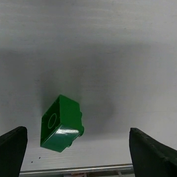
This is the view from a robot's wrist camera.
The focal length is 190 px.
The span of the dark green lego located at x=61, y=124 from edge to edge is 4 centimetres.
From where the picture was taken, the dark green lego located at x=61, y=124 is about 13 centimetres away.
